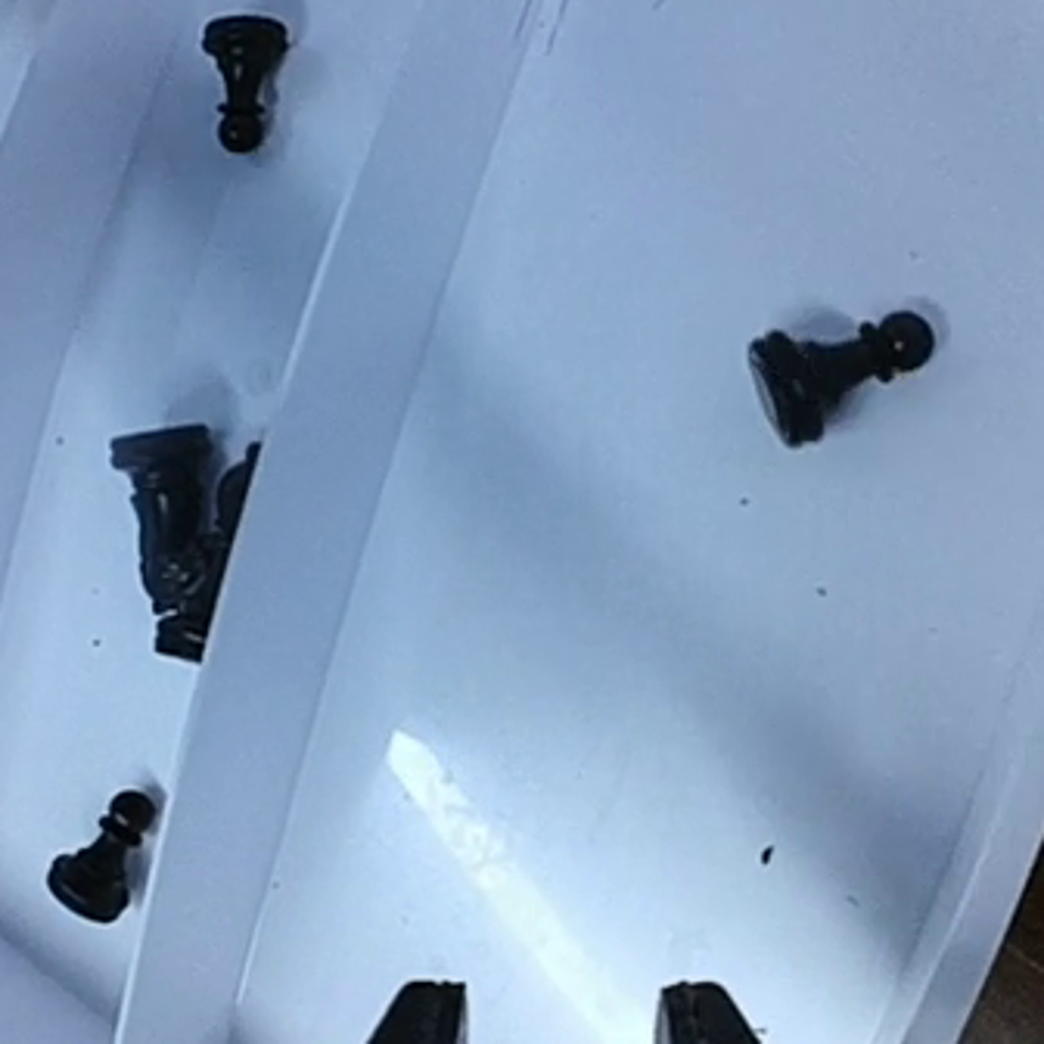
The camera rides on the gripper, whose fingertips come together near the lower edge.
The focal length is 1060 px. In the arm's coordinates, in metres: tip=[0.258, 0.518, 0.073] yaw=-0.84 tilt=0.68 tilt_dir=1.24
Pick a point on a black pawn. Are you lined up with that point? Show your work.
Black pawn: at (809, 377)
Spot straight below the gripper: (694, 913)
Offset right in the image ≈ 0.020 m
Offset up in the image ≈ 0.073 m
Image right, in the arm's axes = (cos(yaw), sin(yaw)) = (cos(-0.84), sin(-0.84)) = (0.667, -0.745)
Image up, in the arm's axes = (-sin(yaw), cos(yaw)) = (0.745, 0.667)
Move = offset right × image right + offset up × image up = 0.020 × (0.667, -0.745) + 0.073 × (0.745, 0.667) = (0.068, 0.034) m
New position = tip + move = (0.258, 0.518) + (0.068, 0.034) = (0.326, 0.552) m
Distance to move = √(0.068² + 0.034²) = 0.076 m
Lined up (within 0.02 m)? 0.076 ≥ 0.02, so no
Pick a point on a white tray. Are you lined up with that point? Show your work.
White tray: at (703, 41)
Spot straight below the gripper: (694, 913)
Offset right in the image ≈ 0.009 m
Offset up in the image ≈ 0.129 m
Image right, in the arm's axes = (cos(yaw), sin(yaw)) = (cos(-0.84), sin(-0.84)) = (0.667, -0.745)
Image up, in the arm's axes = (-sin(yaw), cos(yaw)) = (0.745, 0.667)
Move = offset right × image right + offset up × image up = 0.009 × (0.667, -0.745) + 0.129 × (0.745, 0.667) = (0.102, 0.079) m
New position = tip + move = (0.258, 0.518) + (0.102, 0.079) = (0.360, 0.597) m
Distance to move = √(0.102² + 0.079²) = 0.129 m
Lined up (within 0.02 m)? 0.129 ≥ 0.02, so no
